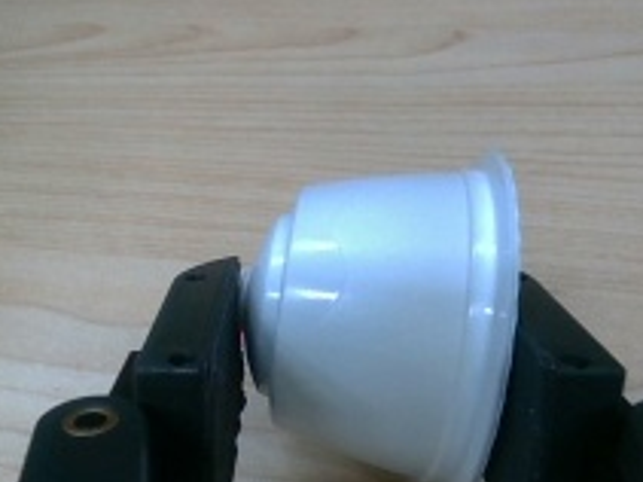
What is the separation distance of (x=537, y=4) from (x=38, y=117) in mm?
157

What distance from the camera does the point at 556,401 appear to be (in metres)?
0.07

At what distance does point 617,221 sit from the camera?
158mm

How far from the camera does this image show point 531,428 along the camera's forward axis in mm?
75

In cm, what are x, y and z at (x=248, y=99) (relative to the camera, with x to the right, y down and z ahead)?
(-2.1, -4.1, 19.3)

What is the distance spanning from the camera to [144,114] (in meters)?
0.19

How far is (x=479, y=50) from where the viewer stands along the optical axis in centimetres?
20.2

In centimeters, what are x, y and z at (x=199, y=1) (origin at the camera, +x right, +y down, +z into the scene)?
(-4.2, -8.1, 22.8)

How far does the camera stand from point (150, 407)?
70 mm

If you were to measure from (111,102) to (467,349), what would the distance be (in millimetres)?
152

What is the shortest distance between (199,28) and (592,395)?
182 mm

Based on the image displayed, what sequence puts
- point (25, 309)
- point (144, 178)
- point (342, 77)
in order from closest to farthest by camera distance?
1. point (25, 309)
2. point (144, 178)
3. point (342, 77)

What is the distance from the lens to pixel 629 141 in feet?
0.57

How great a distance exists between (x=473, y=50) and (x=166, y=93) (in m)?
0.09

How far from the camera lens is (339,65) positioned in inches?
7.93

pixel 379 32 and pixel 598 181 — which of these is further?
pixel 379 32

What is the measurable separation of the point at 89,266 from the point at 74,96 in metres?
0.07

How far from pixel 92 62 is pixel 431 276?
0.17m

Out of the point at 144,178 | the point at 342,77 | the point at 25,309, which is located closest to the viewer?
the point at 25,309

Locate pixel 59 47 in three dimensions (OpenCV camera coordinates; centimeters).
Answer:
(-8.6, -6.3, 21.5)

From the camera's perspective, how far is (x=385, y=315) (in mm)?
79

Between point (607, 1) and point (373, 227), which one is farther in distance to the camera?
point (607, 1)

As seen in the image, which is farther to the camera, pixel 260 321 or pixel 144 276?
pixel 144 276
